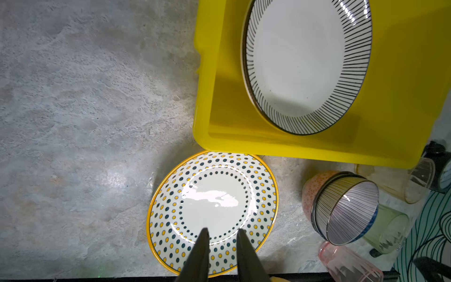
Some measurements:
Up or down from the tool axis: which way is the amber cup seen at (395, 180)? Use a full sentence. For pointing at the amber cup seen at (395, 180), the required vertical shift in gripper coordinates is down.
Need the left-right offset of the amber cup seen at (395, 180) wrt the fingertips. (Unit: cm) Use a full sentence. Measured sideways from the fingers, the position of the amber cup seen at (395, 180) is 31.5 centimetres right.
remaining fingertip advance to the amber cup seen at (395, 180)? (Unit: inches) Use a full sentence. The along-axis distance from the fingertips to the amber cup seen at (395, 180) works out to 6.4 inches.
